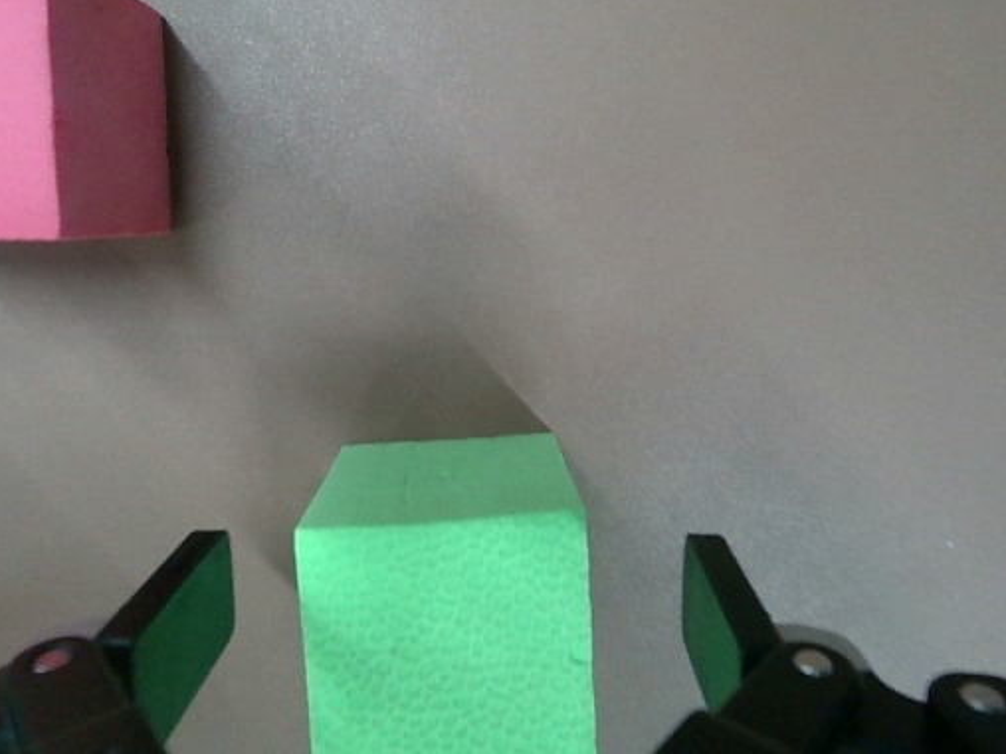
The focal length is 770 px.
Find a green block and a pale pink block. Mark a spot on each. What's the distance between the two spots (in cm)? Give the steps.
Green block: pixel (440, 547), depth ≈ 15.7 cm
Pale pink block: pixel (12, 66), depth ≈ 14.9 cm
Offset in the image plane ≈ 12.7 cm
Depth offset = 15.7 - 14.9 = 0.8 cm
Straight-line distance = sqrt(offset in the image plane^2 + depth offset^2) = sqrt(12.7^2 + 0.8^2) = 12.7 cm
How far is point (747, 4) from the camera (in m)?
0.212
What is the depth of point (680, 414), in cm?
22.1
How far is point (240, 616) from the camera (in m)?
0.219
